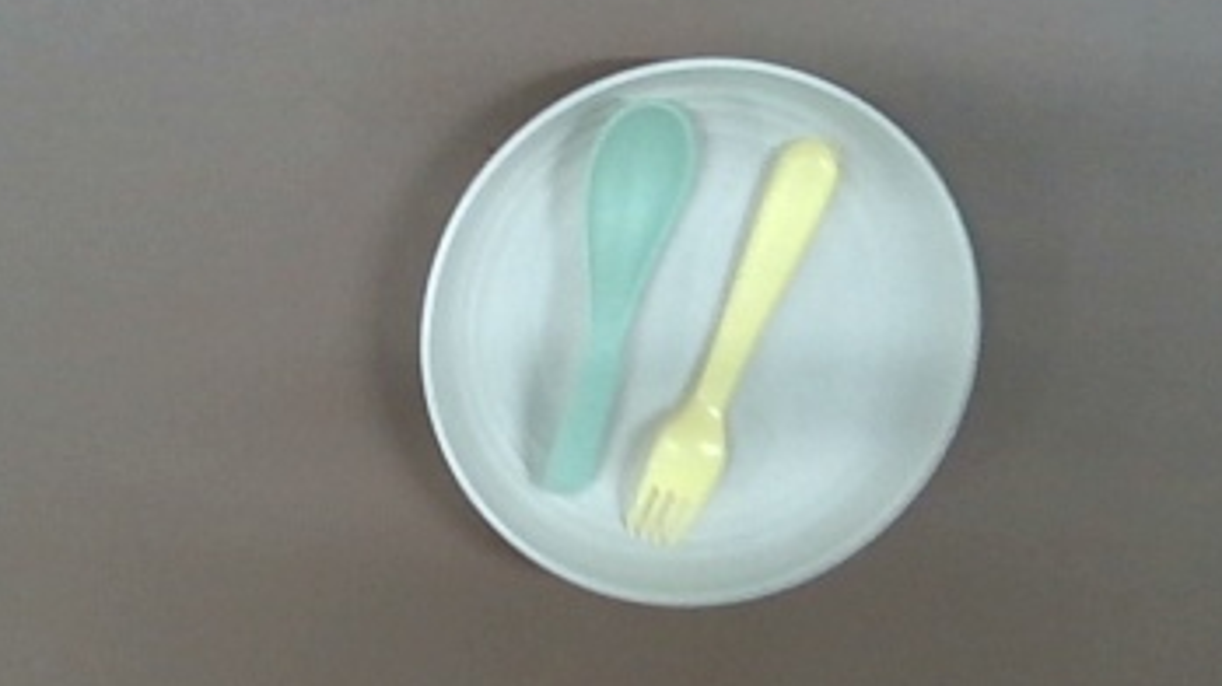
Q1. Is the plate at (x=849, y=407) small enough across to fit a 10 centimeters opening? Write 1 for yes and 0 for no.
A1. 0

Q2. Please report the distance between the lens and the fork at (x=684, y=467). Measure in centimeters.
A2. roughly 50.1 centimeters

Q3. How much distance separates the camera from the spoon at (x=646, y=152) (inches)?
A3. roughly 18.3 inches

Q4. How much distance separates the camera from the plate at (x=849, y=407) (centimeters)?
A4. roughly 51.5 centimeters

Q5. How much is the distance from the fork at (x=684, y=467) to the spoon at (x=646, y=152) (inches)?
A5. roughly 4.6 inches

